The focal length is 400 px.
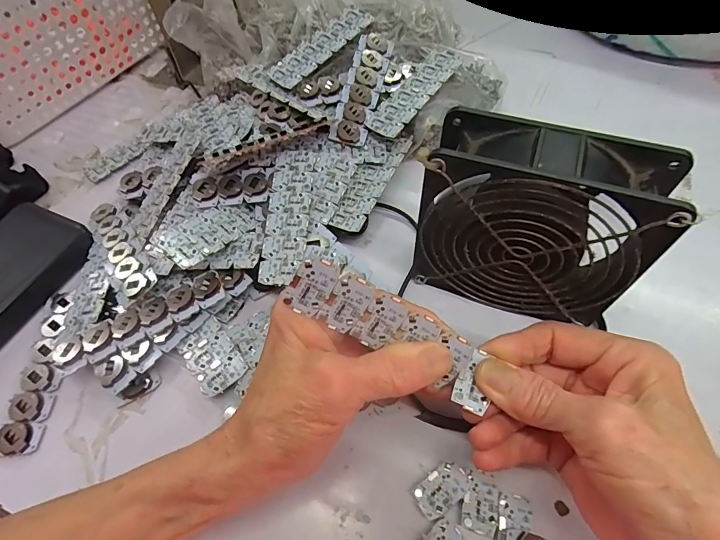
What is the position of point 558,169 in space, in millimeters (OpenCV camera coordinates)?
(90, -46, 181)

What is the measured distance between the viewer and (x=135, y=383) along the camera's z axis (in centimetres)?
24.6

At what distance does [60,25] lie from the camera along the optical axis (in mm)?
385

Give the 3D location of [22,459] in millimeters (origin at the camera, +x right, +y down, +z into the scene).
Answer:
(-197, 111, 233)

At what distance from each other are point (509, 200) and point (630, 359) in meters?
0.09

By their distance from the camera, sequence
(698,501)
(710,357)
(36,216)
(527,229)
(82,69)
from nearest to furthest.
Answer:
(698,501) < (527,229) < (710,357) < (36,216) < (82,69)

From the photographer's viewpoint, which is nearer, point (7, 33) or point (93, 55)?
point (7, 33)

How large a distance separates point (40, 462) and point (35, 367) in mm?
59

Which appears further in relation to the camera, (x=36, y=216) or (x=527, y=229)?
(x=36, y=216)

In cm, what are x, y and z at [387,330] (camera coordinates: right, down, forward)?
(1.3, 2.8, 18.6)

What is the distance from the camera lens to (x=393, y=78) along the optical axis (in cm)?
34.0

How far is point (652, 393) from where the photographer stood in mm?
158

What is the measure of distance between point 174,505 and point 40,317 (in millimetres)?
196

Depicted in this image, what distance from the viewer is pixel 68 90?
42.1 centimetres

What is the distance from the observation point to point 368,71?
33.1 cm

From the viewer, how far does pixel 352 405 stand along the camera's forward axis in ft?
0.54

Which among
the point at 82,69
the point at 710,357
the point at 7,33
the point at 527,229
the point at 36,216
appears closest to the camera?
the point at 527,229

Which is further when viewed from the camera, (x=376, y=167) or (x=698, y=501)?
(x=376, y=167)

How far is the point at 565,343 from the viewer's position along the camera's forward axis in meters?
0.19

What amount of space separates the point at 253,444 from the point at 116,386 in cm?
12.8

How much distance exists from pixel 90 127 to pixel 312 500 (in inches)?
16.98

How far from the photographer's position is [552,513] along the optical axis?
208mm

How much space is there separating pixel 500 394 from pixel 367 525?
0.10 metres
